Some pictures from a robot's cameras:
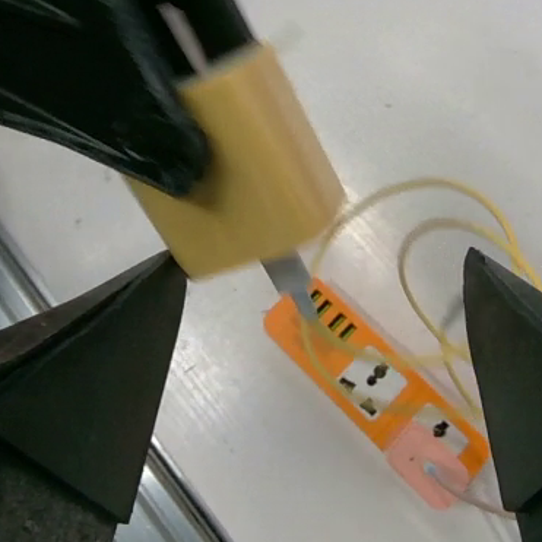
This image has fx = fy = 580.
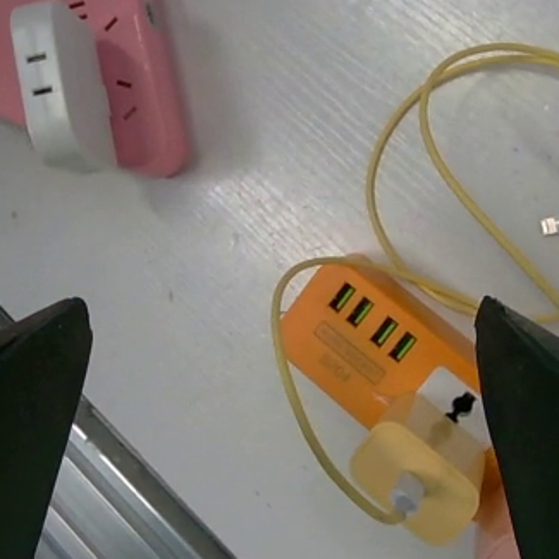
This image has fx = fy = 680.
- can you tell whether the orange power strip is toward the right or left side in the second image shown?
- Right.
